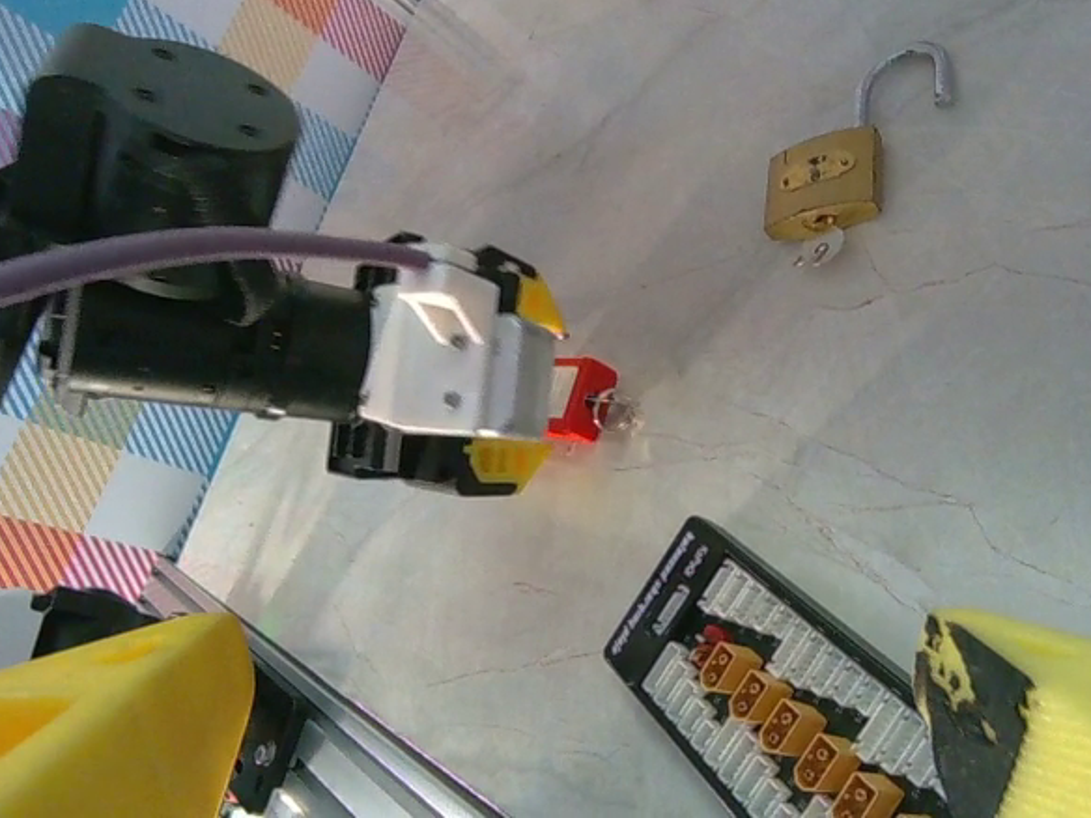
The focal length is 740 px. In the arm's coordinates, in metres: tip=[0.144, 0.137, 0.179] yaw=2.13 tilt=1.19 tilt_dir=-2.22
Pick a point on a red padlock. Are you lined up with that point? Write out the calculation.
Red padlock: pixel (581, 398)
Going straight down, the gripper lands at: (1001, 759)
Offset right in the image ≈ -0.133 m
Offset up in the image ≈ 0.164 m
Image right, in the arm's axes = (cos(yaw), sin(yaw)) = (cos(2.13), sin(2.13)) = (-0.531, 0.848)
Image up, in the arm's axes = (-sin(yaw), cos(yaw)) = (-0.848, -0.531)
Move = offset right × image right + offset up × image up = -0.133 × (-0.531, 0.848) + 0.164 × (-0.848, -0.531) = (-0.068, -0.200) m
Target = tip + move = (0.144, 0.137) + (-0.068, -0.200) = (0.076, -0.063) m
Length of the move = √((-0.068)² + (-0.200)²) = 0.211 m
Lined up (within 0.02 m)? 0.211 ≥ 0.02, so no
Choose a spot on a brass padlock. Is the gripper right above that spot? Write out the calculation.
Brass padlock: pixel (824, 183)
Going straight down, the gripper lands at: (1001, 759)
Offset right in the image ≈ 0.002 m
Offset up in the image ≈ 0.211 m
Image right, in the arm's axes = (cos(yaw), sin(yaw)) = (cos(2.13), sin(2.13)) = (-0.531, 0.848)
Image up, in the arm's axes = (-sin(yaw), cos(yaw)) = (-0.848, -0.531)
Move = offset right × image right + offset up × image up = 0.002 × (-0.531, 0.848) + 0.211 × (-0.848, -0.531) = (-0.180, -0.110) m
Target = tip + move = (0.144, 0.137) + (-0.180, -0.110) = (-0.036, 0.027) m
Length of the move = √((-0.180)² + (-0.110)²) = 0.211 m
Lined up (within 0.02 m)? 0.211 ≥ 0.02, so no
